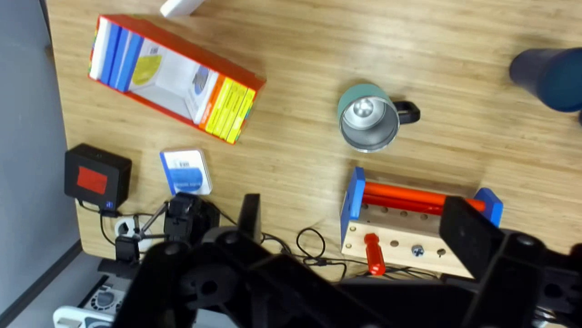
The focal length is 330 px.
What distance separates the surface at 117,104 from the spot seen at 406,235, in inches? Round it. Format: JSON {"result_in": 24}
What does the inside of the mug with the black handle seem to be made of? The inside of the mug seems to be made of shiny metal.
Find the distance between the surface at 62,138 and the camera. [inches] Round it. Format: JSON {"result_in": 55}
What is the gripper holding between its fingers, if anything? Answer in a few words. Nothing that can be seen
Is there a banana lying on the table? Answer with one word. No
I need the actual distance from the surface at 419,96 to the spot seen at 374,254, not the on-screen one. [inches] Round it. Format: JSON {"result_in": 11}
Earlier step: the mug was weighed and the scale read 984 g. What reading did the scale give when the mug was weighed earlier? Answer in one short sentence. The scale read 984 g.
